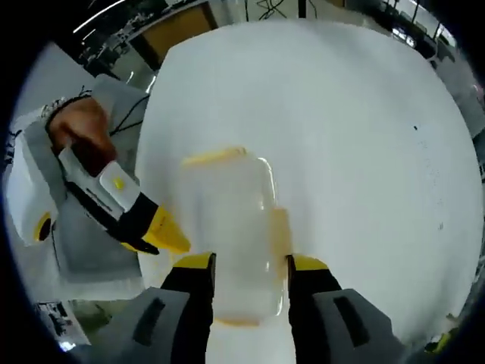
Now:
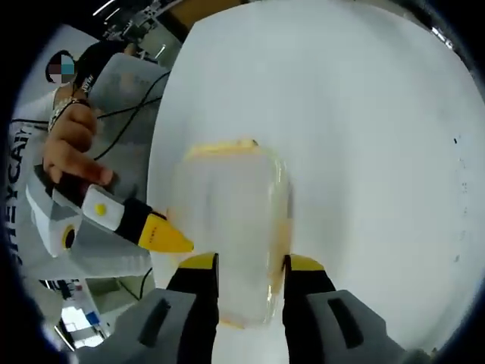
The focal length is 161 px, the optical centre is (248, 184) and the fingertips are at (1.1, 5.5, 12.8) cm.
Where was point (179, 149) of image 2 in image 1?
[167, 161]
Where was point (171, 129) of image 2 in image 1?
[156, 142]
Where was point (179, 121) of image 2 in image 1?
[163, 134]
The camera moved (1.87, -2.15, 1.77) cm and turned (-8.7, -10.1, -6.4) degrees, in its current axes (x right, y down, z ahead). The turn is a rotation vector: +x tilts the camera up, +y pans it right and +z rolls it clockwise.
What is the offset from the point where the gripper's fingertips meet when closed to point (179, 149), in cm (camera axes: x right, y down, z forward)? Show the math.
Same point in image 1: (167, 161)
Lens distortion: too large to triangulate
Estimated depth ≈ 24.6 cm
Right of the camera ≈ -11.5 cm
Down from the camera ≈ -5.8 cm
Offset = (right, down, depth) − fingertips = (-11.5, -5.8, 24.6) − (1.1, 5.5, 12.8) = (-12.6, -11.3, 11.8) cm
Would the fingertips close on that exact spot? no
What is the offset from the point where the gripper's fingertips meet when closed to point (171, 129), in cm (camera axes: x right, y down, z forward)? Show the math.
Same point in image 1: (156, 142)
Lens distortion: too large to triangulate
Estimated depth ≈ 25.9 cm
Right of the camera ≈ -14.2 cm
Down from the camera ≈ -10.2 cm
Offset = (right, down, depth) − fingertips = (-14.2, -10.2, 25.9) − (1.1, 5.5, 12.8) = (-15.3, -15.7, 13.1) cm
Would the fingertips close on that exact spot? no
